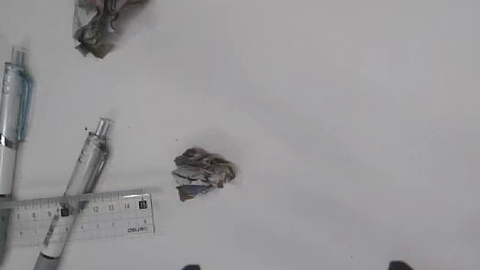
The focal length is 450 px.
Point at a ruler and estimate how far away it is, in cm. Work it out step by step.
Pixel: (121, 213)
Edge pixels: (74, 195), (79, 239)
Span in the image = sqrt((79 - 74)^2 + (239 - 195)^2) = 44 px
Actual span ≈ 2.9 cm
Depth = focal length * actual span / span in the image = 450 * 2.9 / 44 = 29.7 cm
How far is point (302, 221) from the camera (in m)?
0.292
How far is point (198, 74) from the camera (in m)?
0.289
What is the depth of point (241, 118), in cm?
29.0
